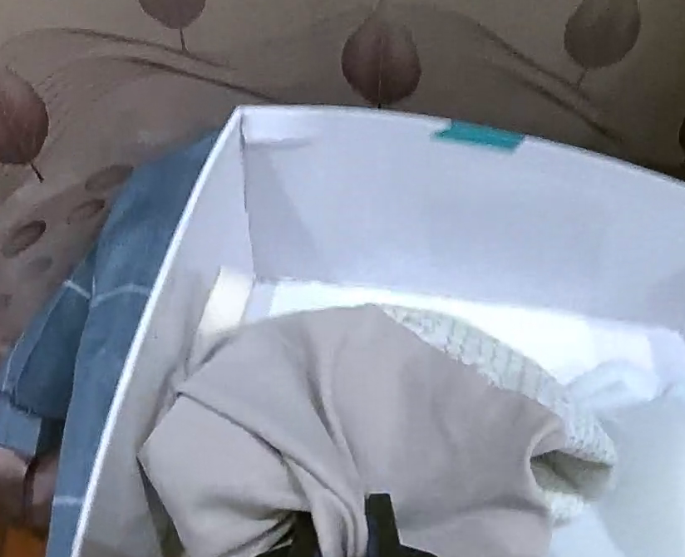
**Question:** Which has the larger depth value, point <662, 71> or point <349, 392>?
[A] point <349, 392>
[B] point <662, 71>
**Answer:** B

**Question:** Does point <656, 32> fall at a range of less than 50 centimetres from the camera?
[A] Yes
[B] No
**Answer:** A

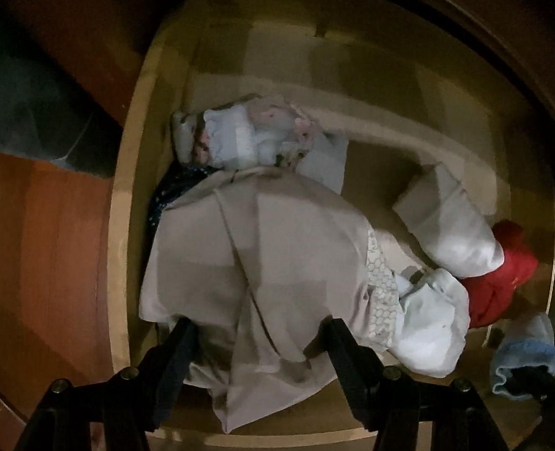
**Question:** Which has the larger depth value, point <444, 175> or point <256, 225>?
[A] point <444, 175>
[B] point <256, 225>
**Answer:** A

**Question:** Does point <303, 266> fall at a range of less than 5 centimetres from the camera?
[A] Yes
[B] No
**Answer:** B

